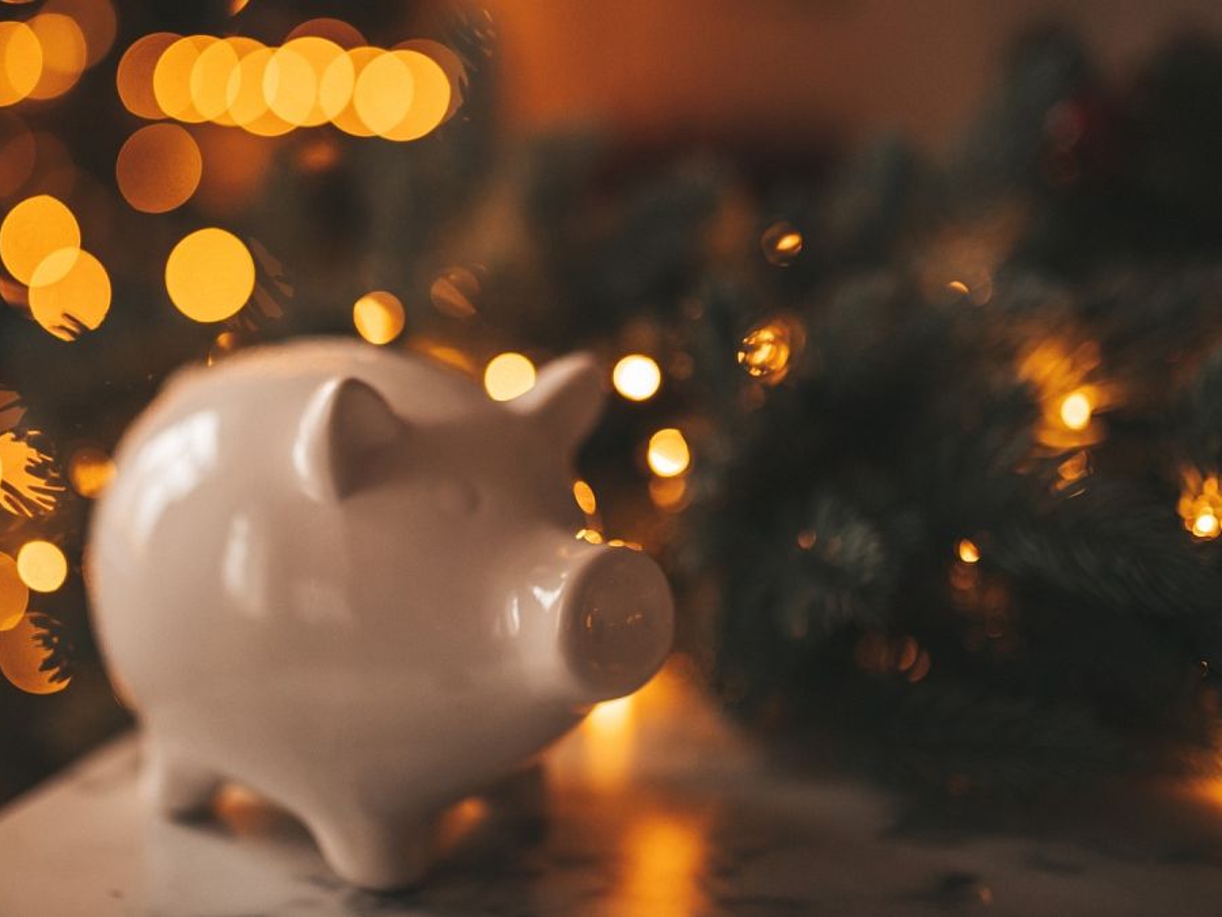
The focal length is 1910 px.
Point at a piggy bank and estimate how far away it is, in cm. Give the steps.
Location: (361, 590)
Endpoints: (93, 579), (670, 603)
Size in the image = sqrt((670 - 93)**2 + (603 - 579)**2) = 577 px
Physical size ~ 13.5 cm
Depth = focal length * physical size / size in the image = 1910 * 13.5 / 577 = 44.7 cm
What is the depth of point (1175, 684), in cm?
51.1
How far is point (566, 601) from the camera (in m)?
0.421
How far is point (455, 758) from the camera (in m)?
0.450
